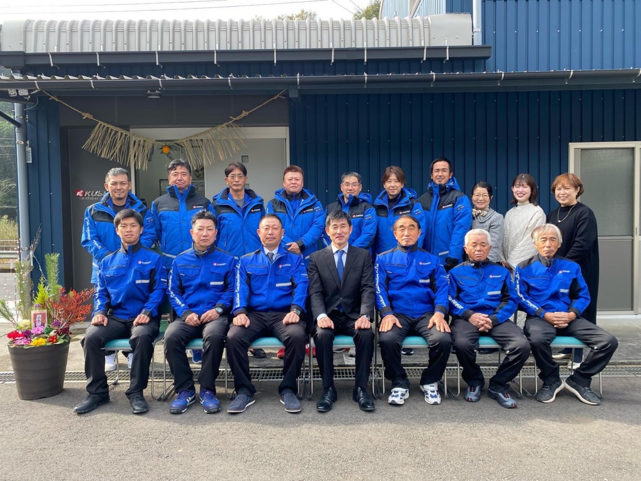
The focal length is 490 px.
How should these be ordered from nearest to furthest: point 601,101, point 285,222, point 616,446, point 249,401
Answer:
point 616,446
point 249,401
point 285,222
point 601,101

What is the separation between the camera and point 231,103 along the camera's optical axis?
6.21 metres

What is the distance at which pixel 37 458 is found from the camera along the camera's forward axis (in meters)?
3.01

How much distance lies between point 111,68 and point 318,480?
5466 mm

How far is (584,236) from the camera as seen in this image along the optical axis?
443 cm

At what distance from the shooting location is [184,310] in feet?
13.1

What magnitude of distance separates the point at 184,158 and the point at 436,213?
3436 millimetres

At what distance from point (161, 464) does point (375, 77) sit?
3.91m

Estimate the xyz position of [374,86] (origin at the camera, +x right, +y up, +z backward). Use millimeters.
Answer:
(566, 1612, -5148)

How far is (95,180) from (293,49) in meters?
3.15

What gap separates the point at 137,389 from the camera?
3768mm

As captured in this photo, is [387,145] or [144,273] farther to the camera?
[387,145]

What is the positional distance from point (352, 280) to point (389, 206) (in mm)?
1011

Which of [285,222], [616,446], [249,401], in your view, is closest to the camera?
[616,446]

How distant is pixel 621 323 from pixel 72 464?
606 cm

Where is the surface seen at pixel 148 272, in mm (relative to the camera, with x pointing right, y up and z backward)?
(-1438, -264, -4109)

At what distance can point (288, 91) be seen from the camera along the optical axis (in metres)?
5.23

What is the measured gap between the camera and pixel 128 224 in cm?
405

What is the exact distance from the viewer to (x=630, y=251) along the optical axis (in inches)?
247

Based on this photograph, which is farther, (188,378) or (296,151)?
(296,151)

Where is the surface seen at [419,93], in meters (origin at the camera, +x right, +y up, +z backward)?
(1.14, 1.71, -5.71)

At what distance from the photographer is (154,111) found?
6.23m

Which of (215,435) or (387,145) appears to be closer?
(215,435)
